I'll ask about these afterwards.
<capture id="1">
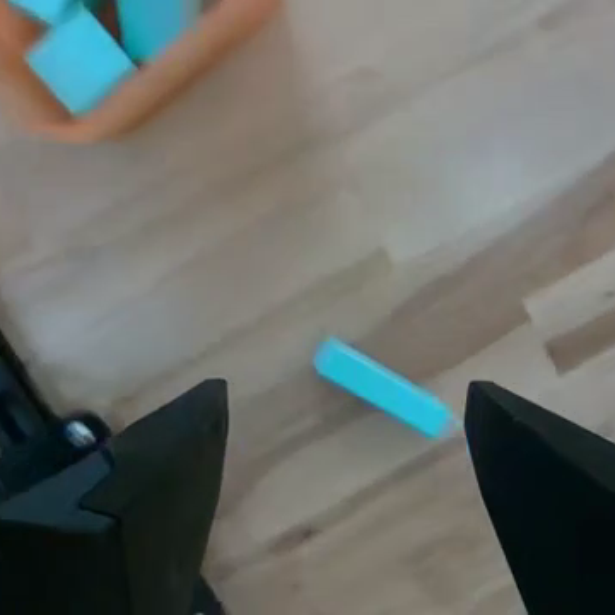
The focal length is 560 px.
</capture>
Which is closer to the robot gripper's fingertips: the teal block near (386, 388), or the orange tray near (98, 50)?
teal block
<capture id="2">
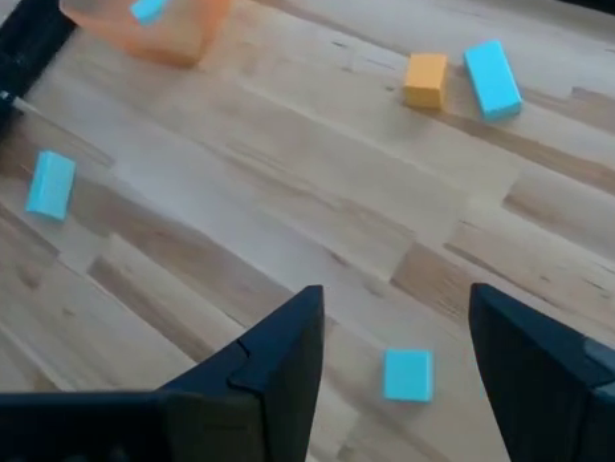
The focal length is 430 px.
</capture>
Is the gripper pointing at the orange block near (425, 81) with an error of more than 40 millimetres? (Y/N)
Y
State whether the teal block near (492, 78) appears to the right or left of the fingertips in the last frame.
right
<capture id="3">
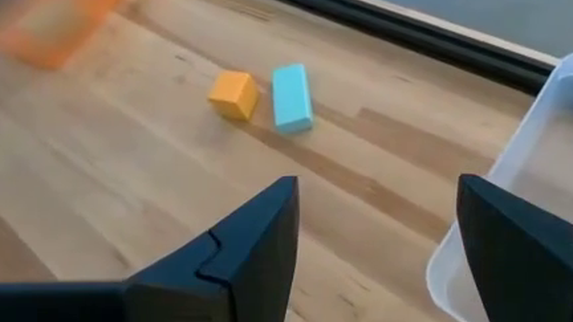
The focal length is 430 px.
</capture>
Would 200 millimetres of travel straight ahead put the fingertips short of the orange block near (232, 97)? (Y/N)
Y
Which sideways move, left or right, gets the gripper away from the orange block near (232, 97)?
right
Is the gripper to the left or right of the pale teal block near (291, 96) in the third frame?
right
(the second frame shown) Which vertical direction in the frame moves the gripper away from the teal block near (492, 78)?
down
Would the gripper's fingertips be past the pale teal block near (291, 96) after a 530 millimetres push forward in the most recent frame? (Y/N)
Y
